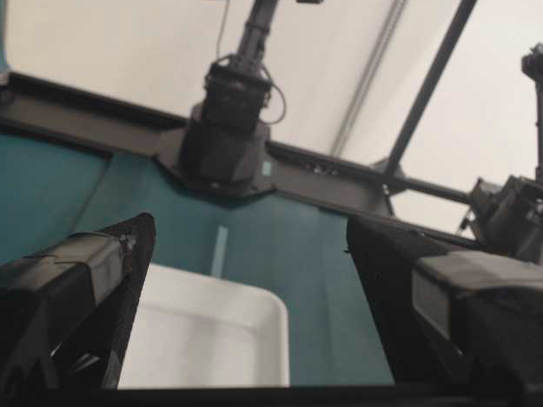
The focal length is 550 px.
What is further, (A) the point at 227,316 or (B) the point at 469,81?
(B) the point at 469,81

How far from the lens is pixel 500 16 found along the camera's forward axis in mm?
1237

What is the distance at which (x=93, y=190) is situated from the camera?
2.346ft

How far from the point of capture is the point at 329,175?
94.5 centimetres

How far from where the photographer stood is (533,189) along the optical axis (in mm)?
841

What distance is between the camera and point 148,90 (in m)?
1.381

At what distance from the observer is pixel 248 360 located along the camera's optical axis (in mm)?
582

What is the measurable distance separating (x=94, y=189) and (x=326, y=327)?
34.4 cm

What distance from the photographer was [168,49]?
1322 mm

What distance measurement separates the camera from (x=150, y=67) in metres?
1.347

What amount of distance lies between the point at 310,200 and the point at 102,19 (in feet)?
2.520

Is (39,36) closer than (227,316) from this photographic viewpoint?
No

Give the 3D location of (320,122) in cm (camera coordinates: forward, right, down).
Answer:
(139.7, 12.3, -20.4)

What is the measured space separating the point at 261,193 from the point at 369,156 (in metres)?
0.701

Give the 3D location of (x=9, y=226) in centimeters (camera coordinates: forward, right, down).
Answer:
(62.0, -29.7, 2.7)

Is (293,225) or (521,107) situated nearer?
(293,225)

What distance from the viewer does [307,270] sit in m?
0.721

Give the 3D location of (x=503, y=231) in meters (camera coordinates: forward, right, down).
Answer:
(0.870, 0.363, 0.044)

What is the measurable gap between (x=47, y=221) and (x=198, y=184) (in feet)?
0.685

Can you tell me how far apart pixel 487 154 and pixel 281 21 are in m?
0.637

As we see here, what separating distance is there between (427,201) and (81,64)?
0.884 metres

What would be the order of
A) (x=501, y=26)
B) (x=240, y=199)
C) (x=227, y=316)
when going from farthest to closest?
(x=501, y=26) → (x=240, y=199) → (x=227, y=316)

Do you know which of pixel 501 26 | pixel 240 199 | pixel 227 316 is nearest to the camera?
pixel 227 316
